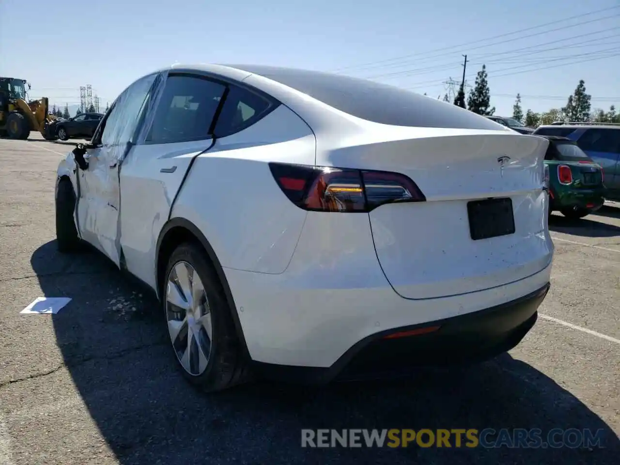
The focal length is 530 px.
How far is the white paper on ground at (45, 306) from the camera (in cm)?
387.9
